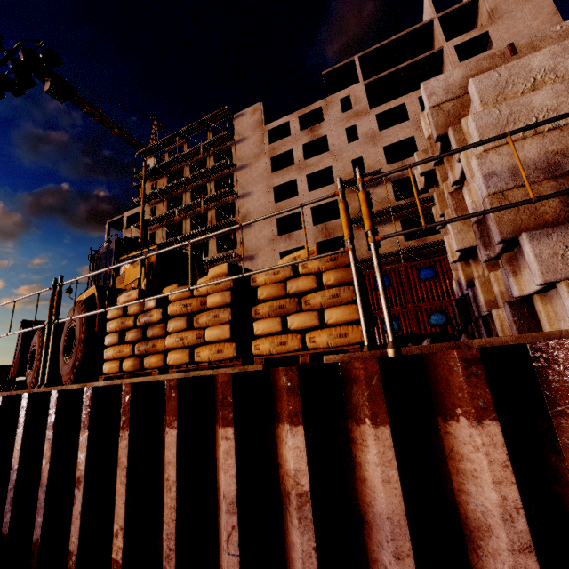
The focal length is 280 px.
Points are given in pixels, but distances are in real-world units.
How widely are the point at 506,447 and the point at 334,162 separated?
104ft

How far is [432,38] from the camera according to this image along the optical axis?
30516 millimetres

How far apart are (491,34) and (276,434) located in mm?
38658

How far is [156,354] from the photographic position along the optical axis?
383 centimetres

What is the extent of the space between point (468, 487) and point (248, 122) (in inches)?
1624

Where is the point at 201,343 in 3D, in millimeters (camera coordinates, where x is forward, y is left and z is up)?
(3420, 999, -711)

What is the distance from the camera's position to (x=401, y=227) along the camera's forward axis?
28.1m

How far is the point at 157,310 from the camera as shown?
392cm

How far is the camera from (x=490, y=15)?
26.4 m

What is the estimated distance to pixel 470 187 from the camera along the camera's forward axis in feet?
8.88

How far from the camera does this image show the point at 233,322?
333 cm

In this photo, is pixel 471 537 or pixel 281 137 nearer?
pixel 471 537

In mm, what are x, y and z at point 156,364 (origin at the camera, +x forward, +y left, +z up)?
(3762, 1699, -1052)

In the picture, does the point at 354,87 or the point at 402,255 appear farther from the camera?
the point at 354,87

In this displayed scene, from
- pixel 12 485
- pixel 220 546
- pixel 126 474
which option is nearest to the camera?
pixel 220 546

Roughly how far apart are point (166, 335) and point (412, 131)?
30813 millimetres

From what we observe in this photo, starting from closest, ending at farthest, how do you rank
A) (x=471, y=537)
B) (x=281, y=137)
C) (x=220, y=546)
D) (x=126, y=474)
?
(x=471, y=537), (x=220, y=546), (x=126, y=474), (x=281, y=137)

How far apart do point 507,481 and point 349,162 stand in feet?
102

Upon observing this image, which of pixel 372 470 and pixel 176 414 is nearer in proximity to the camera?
pixel 372 470

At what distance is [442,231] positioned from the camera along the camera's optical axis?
22203 millimetres

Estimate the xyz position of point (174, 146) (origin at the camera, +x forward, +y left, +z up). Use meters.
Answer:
(41.25, 15.92, 20.04)

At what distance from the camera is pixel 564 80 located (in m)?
2.17

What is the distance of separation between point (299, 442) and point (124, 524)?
1564 millimetres
